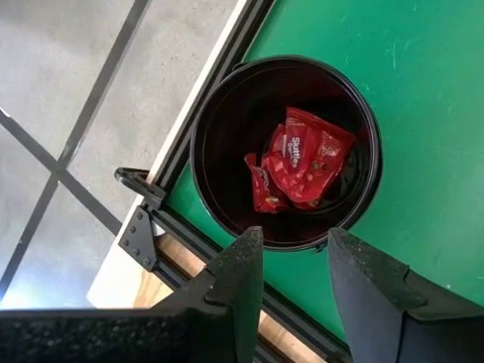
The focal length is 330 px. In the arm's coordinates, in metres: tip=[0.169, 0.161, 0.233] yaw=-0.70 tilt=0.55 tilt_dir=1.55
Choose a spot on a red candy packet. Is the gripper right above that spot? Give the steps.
Red candy packet: at (269, 203)
Spot straight below the gripper: (362, 217)
Gap right in the image ≈ -0.078 m
Gap up in the image ≈ 0.015 m
Image right, in the arm's axes = (cos(yaw), sin(yaw)) = (cos(-0.70), sin(-0.70)) = (0.765, -0.644)
Image up, in the arm's axes = (-sin(yaw), cos(yaw)) = (0.644, 0.765)
Move = gap right × image right + gap up × image up = -0.078 × (0.765, -0.644) + 0.015 × (0.644, 0.765) = (-0.050, 0.062) m
Target = tip + move = (0.169, 0.161) + (-0.050, 0.062) = (0.119, 0.223) m
Length of the move = √((-0.050)² + 0.062²) = 0.080 m
Lined up (within 0.02 m)? 0.080 ≥ 0.02, so no
